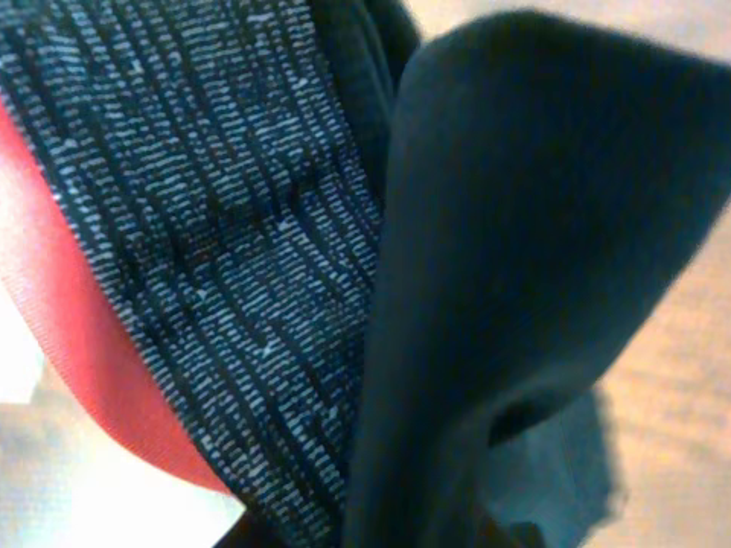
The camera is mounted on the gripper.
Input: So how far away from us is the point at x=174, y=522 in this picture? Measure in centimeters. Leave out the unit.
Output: 20.1
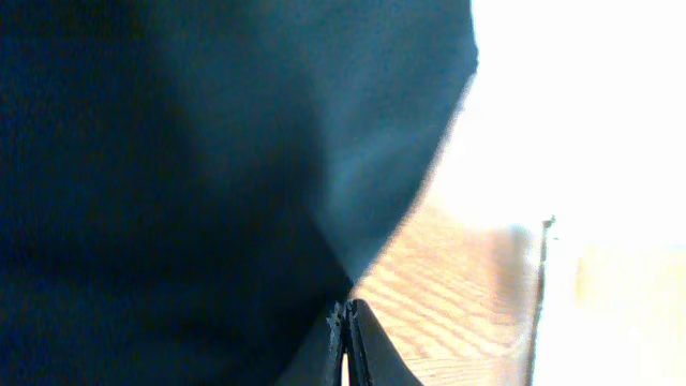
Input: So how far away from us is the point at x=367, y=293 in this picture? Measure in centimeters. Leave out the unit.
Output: 27.2
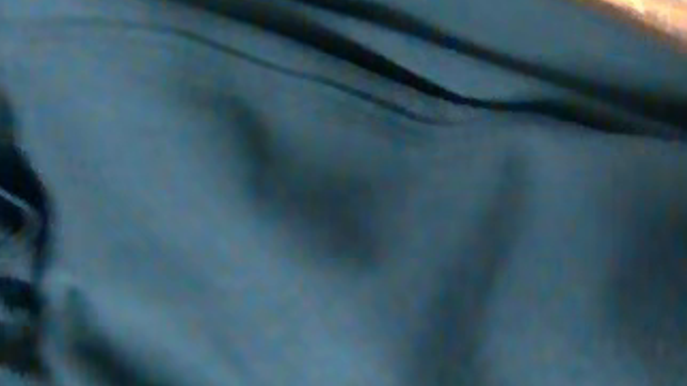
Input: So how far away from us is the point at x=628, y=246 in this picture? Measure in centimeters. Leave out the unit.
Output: 14.8
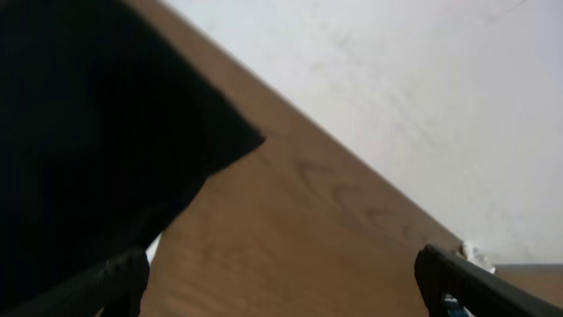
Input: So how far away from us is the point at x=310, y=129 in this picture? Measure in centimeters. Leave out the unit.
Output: 52.0
